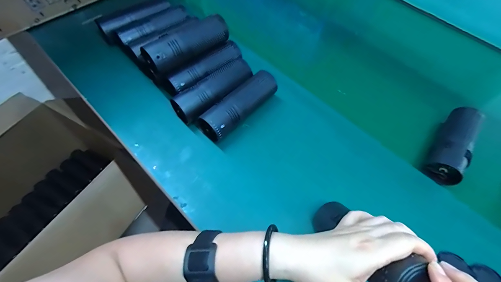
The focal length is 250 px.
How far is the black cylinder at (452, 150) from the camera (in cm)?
45.7
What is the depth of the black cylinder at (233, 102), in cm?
46.1
